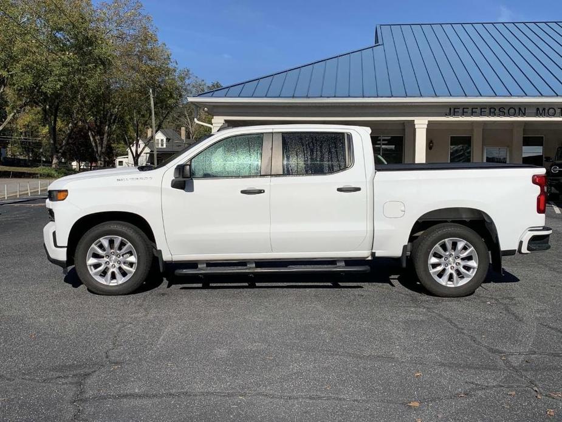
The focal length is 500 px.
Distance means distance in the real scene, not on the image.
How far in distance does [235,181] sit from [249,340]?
1.92 meters

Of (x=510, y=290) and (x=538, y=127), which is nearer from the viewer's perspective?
(x=510, y=290)

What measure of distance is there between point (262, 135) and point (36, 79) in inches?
1033

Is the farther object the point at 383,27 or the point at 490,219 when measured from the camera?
the point at 383,27

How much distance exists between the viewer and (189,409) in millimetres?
3178

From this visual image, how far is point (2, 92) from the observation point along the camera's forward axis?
1315 inches

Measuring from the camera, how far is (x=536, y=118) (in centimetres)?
1562

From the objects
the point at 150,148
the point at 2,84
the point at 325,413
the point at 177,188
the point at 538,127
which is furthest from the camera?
the point at 150,148

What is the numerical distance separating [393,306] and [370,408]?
7.64 ft

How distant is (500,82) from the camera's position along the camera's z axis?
51.9 feet

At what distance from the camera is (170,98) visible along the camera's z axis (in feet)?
141

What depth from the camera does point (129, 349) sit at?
4.19m

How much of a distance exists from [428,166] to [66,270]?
172 inches

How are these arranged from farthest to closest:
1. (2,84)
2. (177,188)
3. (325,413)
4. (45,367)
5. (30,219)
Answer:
(2,84) → (30,219) → (177,188) → (45,367) → (325,413)

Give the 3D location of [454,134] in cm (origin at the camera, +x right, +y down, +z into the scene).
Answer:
(664, -291, 1917)

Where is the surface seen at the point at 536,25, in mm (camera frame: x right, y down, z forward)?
(10664, -7739, 20922)

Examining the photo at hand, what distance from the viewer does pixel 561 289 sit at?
241 inches

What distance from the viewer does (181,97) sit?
46.1m

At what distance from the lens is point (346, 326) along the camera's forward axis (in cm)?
473

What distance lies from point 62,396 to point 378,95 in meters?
13.6

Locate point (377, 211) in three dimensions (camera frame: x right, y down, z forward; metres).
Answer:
(1.08, 0.01, 5.63)

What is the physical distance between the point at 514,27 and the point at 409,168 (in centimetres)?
1830
